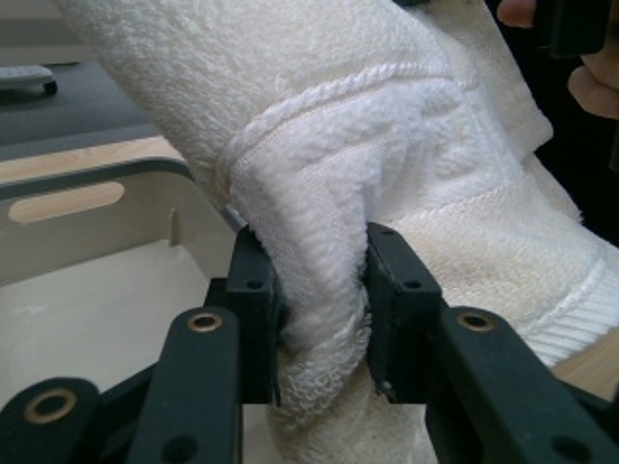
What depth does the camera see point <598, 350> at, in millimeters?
400 mm
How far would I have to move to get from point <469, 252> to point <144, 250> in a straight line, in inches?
12.4 in
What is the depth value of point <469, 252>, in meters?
0.123 m
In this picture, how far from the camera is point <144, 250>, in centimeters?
36.9 cm
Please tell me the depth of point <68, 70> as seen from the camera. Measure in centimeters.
183.7 cm
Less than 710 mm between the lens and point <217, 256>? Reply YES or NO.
YES
